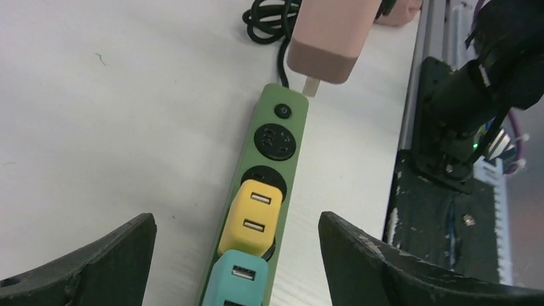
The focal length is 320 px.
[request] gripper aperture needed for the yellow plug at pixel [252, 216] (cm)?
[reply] 2.8
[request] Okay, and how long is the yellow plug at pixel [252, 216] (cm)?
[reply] 4.2
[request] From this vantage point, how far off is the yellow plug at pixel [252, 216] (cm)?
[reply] 18.1
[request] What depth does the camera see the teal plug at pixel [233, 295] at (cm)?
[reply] 15.8
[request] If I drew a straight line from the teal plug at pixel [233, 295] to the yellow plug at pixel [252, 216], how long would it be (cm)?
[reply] 4.4
